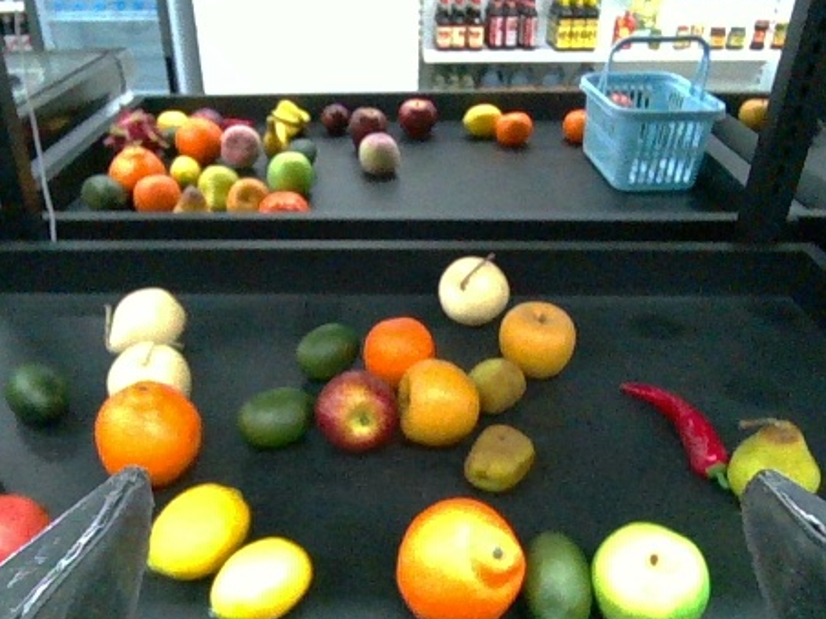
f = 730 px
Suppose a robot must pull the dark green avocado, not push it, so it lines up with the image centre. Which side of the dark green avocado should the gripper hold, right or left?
left
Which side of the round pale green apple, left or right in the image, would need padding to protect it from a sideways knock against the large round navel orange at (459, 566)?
left
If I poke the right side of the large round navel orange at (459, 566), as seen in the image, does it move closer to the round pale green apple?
no
